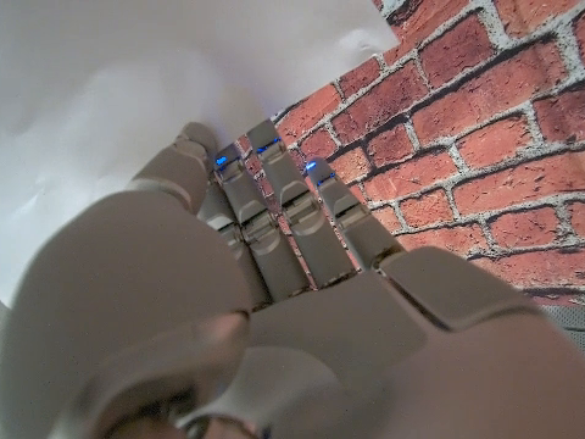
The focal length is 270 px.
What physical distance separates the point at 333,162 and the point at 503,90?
31.1 centimetres

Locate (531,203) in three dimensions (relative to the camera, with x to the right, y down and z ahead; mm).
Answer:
(357, -22, 411)

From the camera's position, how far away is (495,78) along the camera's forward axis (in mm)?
370

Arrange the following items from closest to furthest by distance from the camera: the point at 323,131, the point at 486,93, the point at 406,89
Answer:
the point at 486,93 → the point at 406,89 → the point at 323,131

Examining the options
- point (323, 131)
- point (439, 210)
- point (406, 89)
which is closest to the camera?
point (406, 89)

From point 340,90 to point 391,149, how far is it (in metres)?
0.14

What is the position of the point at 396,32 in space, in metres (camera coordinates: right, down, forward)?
(0.158, -0.260, 0.422)

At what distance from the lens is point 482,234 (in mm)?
478

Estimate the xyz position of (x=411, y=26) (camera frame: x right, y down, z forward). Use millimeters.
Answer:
(173, -258, 405)

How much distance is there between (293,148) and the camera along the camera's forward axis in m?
0.65

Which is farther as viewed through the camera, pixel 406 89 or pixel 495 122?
pixel 406 89

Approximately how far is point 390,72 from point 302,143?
0.23 metres

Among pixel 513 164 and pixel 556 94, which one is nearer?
pixel 556 94

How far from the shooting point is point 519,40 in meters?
0.34

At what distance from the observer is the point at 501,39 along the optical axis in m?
0.35

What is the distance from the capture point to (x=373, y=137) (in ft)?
1.73

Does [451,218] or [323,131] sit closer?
[451,218]

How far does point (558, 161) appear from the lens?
368 millimetres

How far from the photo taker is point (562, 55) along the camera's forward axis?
12.65 inches

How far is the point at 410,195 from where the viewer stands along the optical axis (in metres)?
0.54

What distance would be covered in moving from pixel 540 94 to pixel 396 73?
188 millimetres

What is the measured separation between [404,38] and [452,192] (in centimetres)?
24.2

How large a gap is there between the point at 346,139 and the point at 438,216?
0.22m
